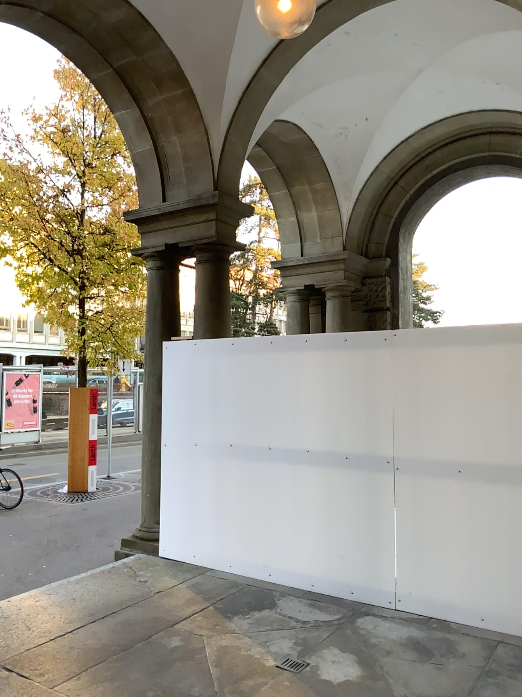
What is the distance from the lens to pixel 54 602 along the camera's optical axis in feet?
14.5

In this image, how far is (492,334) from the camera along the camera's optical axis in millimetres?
4102

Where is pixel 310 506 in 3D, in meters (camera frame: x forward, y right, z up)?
(4.77, 0.41, -1.37)

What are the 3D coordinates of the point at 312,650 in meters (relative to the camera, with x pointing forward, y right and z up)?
(3.58, 0.33, -1.92)

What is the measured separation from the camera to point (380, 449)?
4.48m

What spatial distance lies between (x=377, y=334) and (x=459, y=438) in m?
1.00

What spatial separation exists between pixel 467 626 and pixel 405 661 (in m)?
0.74

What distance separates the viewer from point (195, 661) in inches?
135

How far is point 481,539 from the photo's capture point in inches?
158

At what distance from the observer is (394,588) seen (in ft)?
14.2

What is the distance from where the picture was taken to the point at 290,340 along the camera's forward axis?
195 inches

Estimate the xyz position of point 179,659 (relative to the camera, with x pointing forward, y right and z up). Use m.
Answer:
(3.47, -0.48, -1.91)

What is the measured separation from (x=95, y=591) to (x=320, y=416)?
90.3 inches

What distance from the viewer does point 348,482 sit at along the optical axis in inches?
181

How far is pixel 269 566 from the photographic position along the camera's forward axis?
489cm
